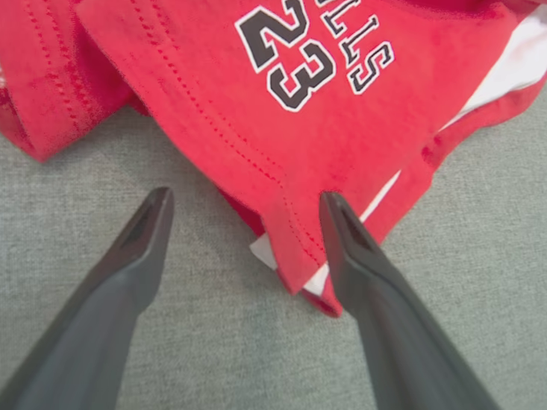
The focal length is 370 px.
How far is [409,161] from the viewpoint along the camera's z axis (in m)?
0.154

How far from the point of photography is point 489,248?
0.646ft

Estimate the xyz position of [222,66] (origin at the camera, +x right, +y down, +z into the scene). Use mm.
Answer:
(-15, -42, 108)

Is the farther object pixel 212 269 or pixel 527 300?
pixel 527 300

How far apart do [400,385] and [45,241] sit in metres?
0.099

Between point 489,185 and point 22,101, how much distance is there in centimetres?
22.0

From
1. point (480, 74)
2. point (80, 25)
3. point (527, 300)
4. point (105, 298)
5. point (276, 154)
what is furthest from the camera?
point (527, 300)

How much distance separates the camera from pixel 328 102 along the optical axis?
0.447ft

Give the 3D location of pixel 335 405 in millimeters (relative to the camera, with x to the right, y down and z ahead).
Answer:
(22, 74, 141)

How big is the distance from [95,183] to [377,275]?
0.291 feet

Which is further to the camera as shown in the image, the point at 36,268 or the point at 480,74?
the point at 480,74

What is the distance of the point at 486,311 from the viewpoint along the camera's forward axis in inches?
7.39

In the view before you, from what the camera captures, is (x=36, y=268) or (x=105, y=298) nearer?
(x=105, y=298)

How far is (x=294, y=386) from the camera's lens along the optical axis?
13.3cm

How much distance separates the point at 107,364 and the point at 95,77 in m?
0.077

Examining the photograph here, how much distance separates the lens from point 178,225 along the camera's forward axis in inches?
4.84

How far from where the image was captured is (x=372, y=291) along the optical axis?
0.258 ft

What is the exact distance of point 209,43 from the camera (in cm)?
10.4

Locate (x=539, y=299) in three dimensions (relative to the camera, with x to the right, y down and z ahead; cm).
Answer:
(14.2, 5.0, 21.1)

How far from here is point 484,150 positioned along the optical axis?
8.48 inches

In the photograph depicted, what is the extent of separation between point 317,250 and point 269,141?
4.1cm

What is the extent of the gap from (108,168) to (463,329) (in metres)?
0.169

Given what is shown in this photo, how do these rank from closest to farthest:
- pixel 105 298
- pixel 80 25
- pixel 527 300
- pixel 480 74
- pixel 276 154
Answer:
pixel 105 298
pixel 80 25
pixel 276 154
pixel 480 74
pixel 527 300
